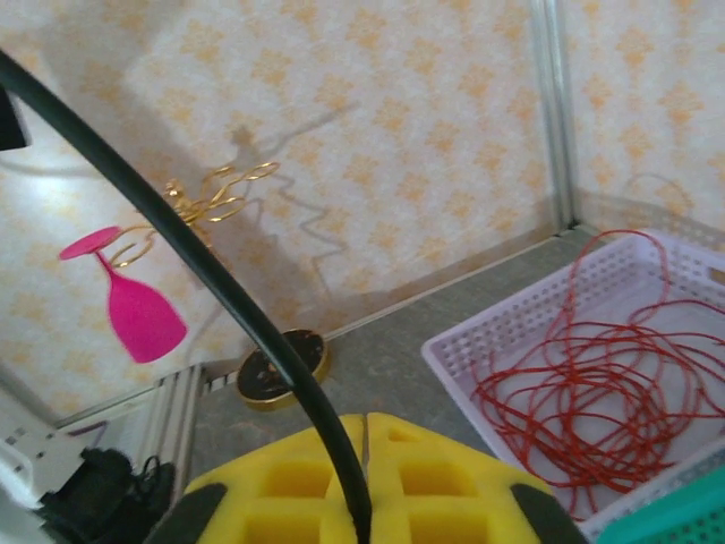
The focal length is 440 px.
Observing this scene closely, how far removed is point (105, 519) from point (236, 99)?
53.5cm

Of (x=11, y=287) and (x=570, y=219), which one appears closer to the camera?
(x=11, y=287)

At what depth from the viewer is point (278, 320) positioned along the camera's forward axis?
80.2 centimetres

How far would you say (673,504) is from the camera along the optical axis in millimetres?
288

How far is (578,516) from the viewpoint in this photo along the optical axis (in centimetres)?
39.4

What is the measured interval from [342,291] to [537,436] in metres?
0.428

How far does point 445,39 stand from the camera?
645 mm

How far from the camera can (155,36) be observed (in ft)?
1.871

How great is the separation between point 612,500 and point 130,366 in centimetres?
74.6

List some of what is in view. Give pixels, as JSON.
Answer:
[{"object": "black cable", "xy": [203, 270]}]

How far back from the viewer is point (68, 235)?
25.86 inches

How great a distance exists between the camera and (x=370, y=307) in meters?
0.831

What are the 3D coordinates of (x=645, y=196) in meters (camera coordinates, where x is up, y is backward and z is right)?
(0.102, -0.623, 0.394)

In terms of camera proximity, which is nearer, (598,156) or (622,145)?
(622,145)

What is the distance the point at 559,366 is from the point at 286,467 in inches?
20.47

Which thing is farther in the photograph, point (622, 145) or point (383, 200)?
point (383, 200)

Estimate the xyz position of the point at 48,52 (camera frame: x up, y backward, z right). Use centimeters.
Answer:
(27.2, -55.4, -40.3)

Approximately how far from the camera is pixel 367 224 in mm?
756
